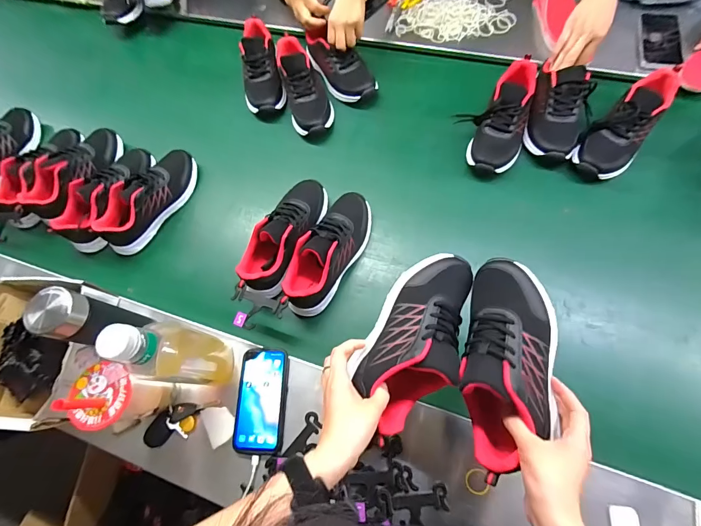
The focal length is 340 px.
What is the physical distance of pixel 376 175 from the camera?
0.758 metres

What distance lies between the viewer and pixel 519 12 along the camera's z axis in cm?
83.7

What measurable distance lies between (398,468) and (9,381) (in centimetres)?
66.8

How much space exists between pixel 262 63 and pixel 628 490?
1026 millimetres

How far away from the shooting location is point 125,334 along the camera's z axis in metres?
0.397

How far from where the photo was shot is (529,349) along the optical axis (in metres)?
0.398

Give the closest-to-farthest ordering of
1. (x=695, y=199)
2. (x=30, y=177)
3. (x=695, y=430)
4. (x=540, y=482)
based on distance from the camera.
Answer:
(x=540, y=482)
(x=695, y=430)
(x=695, y=199)
(x=30, y=177)

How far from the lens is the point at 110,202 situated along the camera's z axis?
70.5cm

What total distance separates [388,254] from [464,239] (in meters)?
0.149

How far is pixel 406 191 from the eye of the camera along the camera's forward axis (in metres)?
0.727

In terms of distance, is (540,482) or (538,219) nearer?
(540,482)

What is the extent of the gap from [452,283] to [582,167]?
422mm

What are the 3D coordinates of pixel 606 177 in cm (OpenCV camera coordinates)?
(48.6, -16.2, 65.0)

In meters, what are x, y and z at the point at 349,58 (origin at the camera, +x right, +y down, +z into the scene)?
(-0.002, -0.463, 0.779)

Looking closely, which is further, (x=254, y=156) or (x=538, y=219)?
(x=254, y=156)

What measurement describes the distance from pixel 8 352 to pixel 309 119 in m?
0.712

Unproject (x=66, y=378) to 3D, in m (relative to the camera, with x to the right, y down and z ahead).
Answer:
(-0.454, 0.185, 0.548)

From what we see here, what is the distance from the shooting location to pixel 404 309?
17.52 inches

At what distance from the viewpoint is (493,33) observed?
824 millimetres

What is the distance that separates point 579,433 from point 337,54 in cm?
82.8

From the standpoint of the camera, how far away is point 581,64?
2.256 ft

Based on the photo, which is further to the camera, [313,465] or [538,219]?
[538,219]

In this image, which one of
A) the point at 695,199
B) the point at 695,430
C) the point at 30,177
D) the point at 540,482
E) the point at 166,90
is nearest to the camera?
the point at 540,482
